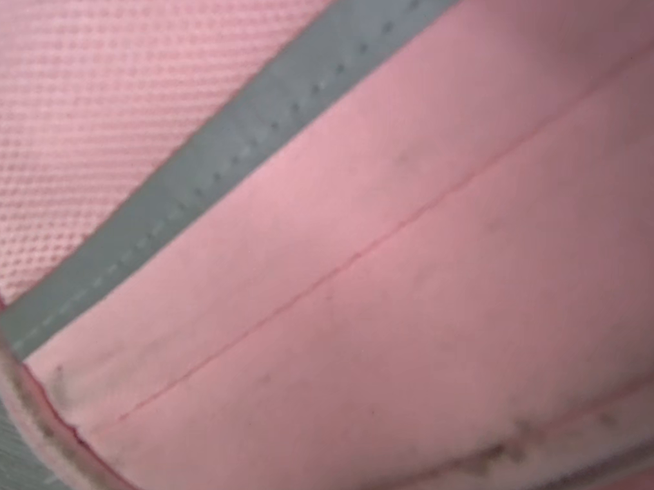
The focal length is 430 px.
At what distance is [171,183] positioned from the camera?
0.06 meters

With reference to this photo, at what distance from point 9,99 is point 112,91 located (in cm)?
1.8

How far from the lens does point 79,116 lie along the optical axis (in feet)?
0.20

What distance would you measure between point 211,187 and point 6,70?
0.04 metres

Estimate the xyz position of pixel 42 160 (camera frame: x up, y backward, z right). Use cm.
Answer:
(1.2, -6.5, -4.4)

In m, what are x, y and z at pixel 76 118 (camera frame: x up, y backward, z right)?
(0.018, -0.063, -0.037)

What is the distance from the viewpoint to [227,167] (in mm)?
60

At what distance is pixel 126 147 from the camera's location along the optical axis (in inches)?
2.48

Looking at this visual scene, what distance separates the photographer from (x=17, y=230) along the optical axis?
70mm

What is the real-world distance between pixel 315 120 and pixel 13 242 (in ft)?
0.18

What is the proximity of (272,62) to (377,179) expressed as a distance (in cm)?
2.0

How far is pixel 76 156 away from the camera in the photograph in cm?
6.4

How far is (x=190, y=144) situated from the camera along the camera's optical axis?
6.0cm

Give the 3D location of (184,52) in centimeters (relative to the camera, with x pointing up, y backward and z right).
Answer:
(2.5, -5.9, -2.0)

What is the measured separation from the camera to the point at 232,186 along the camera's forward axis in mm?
60

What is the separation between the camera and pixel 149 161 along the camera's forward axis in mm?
63
